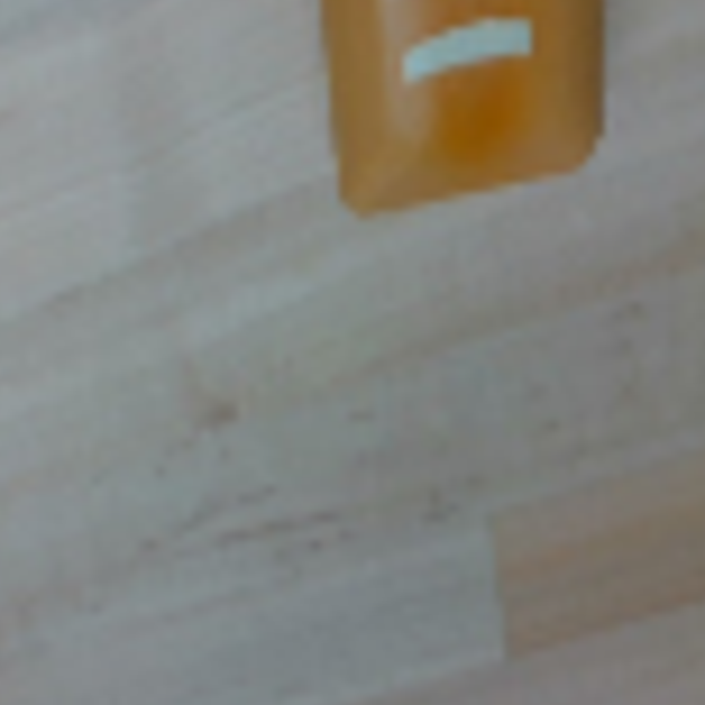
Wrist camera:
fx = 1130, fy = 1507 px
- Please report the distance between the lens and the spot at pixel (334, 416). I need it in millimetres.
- 241 mm.
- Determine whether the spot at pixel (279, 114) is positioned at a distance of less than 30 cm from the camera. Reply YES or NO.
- YES.
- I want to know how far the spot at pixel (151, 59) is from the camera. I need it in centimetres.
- 20.5 cm.
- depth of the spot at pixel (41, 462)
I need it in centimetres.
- 24.0 cm.
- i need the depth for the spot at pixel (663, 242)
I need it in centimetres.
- 22.9 cm.
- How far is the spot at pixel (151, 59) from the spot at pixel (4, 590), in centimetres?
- 10.3 cm.
